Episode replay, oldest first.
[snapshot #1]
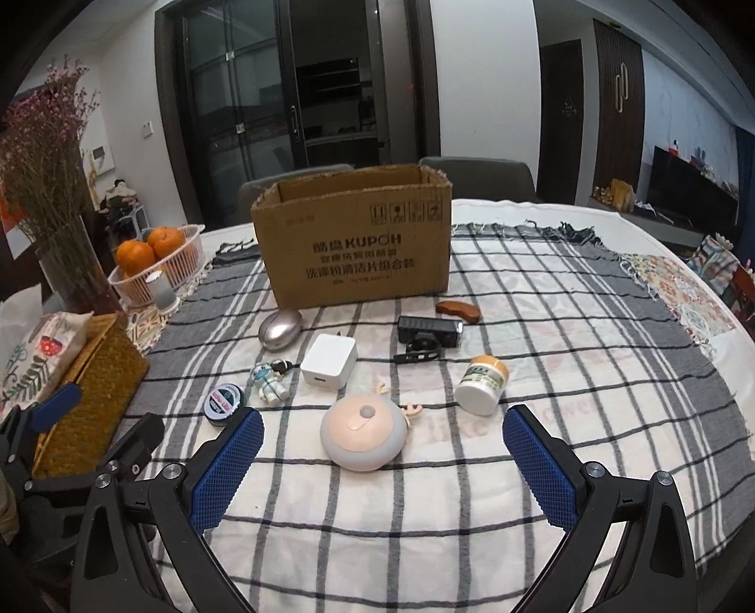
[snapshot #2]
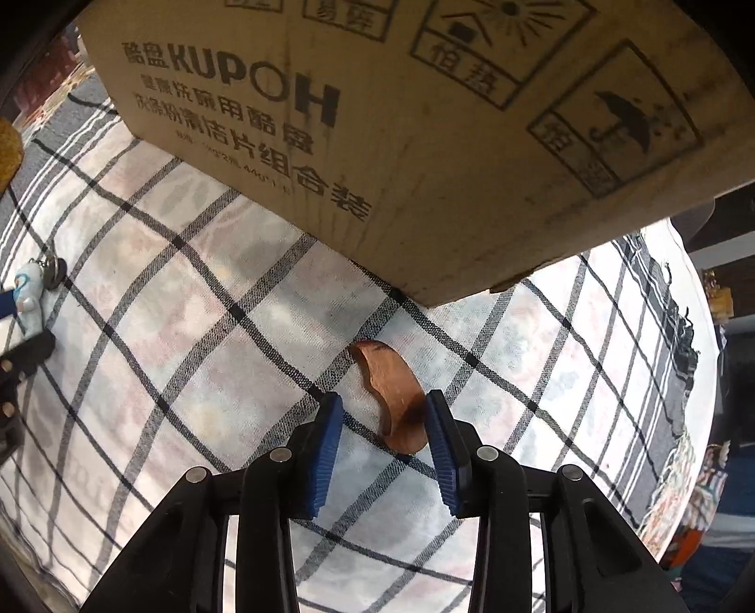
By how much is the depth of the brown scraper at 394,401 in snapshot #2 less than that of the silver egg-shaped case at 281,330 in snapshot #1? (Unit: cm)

20.0 cm.

